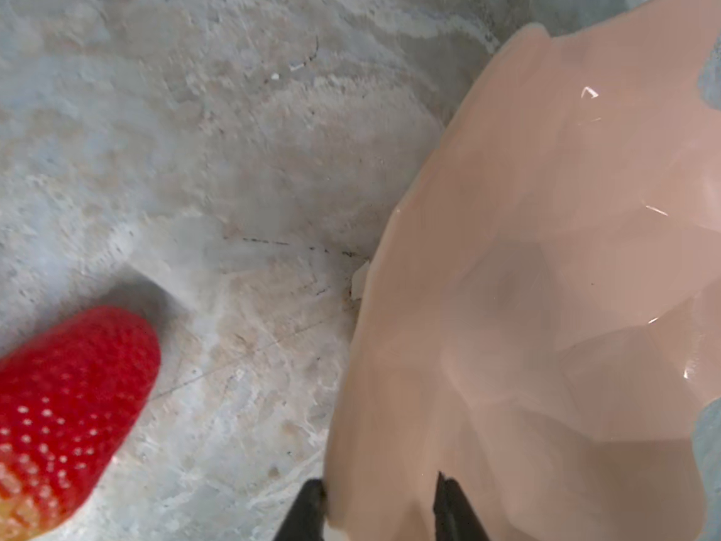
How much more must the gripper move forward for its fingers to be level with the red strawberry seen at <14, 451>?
About 0.7 centimeters along the axis.
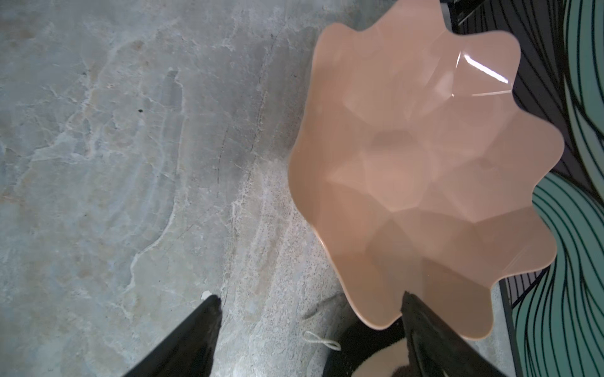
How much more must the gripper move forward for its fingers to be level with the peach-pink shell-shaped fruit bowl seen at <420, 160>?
About 17.3 centimeters along the axis.
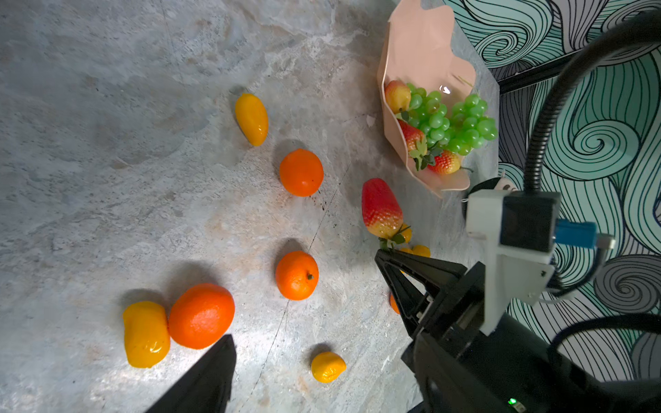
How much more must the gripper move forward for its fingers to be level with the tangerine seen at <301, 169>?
About 14.0 centimeters along the axis.
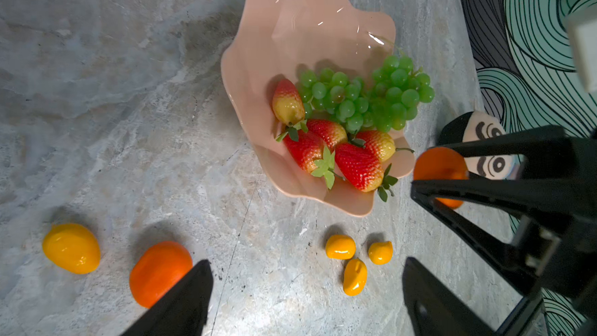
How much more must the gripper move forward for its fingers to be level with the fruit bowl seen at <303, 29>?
About 24.7 centimeters along the axis.
